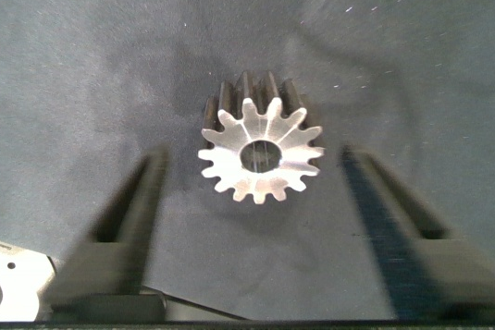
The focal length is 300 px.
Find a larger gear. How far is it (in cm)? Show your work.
Pixel: (261, 152)
Edge pixels: (203, 129), (322, 148)
Size in pixels = sqrt((322 - 203)^2 + (148 - 129)^2) = 121 px
True size: about 4.5 cm
Depth = focal length * true size / size in pixels = 300 * 4.5 / 121 = 11.2 cm
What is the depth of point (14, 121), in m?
0.146
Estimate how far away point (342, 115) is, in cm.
13.9
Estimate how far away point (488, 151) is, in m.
0.148
